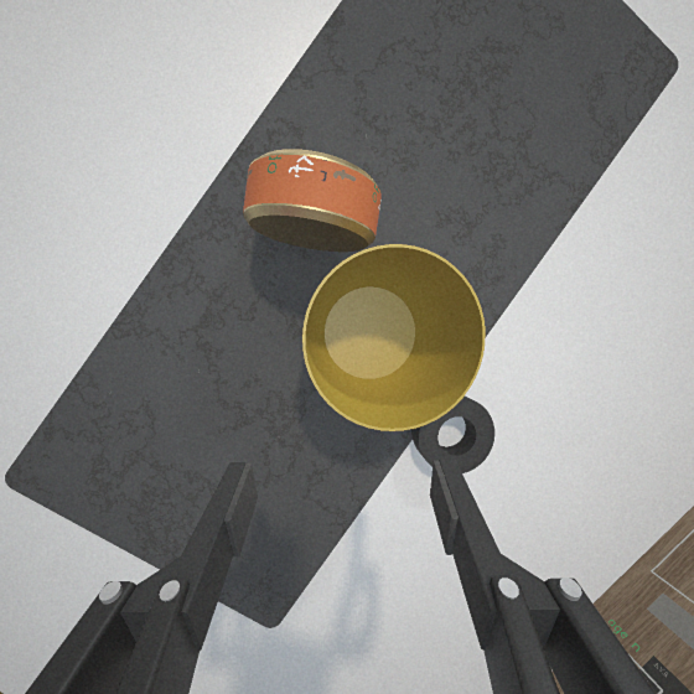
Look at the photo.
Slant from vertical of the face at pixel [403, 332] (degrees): 90°
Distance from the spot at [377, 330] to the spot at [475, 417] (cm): 10.5 centimeters
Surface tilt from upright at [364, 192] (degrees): 47°
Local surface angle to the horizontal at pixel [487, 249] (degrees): 0°
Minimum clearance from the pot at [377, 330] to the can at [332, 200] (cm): 1.0 centimeters
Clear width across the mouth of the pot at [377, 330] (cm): 10.2 centimeters
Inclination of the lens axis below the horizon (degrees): 82°
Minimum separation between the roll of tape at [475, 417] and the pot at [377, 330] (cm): 2.9 centimeters
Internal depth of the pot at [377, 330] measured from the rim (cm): 8.2 centimeters
